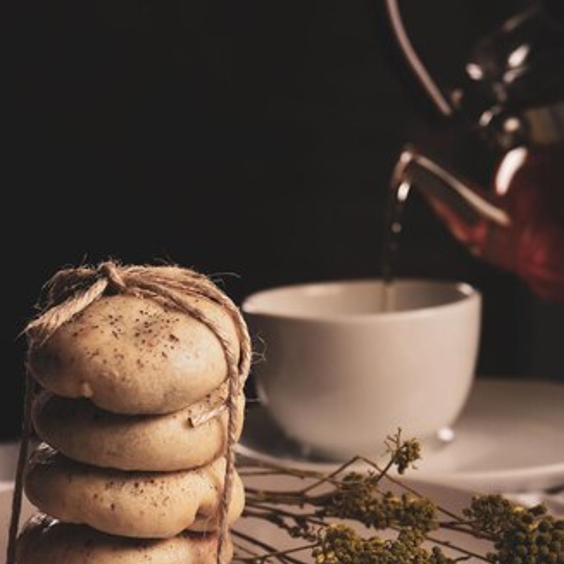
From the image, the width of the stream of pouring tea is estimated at 7 mm.
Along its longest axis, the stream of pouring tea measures 55 mm.
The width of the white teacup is 90 mm.
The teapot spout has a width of 16 mm.
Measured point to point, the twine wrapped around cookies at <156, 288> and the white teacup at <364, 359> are 229 mm apart.
